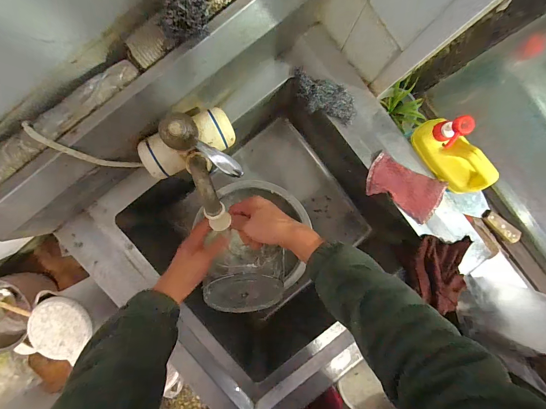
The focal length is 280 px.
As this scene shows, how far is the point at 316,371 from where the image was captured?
1.730ft

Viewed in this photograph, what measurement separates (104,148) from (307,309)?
501 millimetres

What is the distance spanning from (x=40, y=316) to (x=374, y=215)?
77.7cm

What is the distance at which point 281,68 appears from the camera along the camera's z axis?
1.718ft

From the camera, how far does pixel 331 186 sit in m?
0.753

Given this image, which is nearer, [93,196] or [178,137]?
[178,137]

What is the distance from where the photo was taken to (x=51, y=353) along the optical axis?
0.565 m

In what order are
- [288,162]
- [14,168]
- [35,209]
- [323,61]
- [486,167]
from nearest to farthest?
[14,168]
[35,209]
[486,167]
[323,61]
[288,162]

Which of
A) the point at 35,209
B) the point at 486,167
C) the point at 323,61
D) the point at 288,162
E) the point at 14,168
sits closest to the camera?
the point at 14,168

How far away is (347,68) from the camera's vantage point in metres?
0.507

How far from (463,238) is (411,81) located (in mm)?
317

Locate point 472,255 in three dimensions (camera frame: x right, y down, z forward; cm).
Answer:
(38.4, 9.9, 53.1)

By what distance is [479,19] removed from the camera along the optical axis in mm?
383

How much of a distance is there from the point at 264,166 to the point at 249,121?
12.0 centimetres

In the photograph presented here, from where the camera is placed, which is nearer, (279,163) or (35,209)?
(35,209)

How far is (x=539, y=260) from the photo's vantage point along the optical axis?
0.670 metres

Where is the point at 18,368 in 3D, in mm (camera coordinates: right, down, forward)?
(-676, 436, 752)

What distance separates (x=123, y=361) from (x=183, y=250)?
0.170m

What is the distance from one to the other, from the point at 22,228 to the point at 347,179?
65.3 cm

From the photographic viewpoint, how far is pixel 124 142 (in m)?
0.402

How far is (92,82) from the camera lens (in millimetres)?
366

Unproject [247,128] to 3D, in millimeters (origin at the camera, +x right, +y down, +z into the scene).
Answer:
(-63, -190, 715)

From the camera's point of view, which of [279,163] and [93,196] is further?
[279,163]
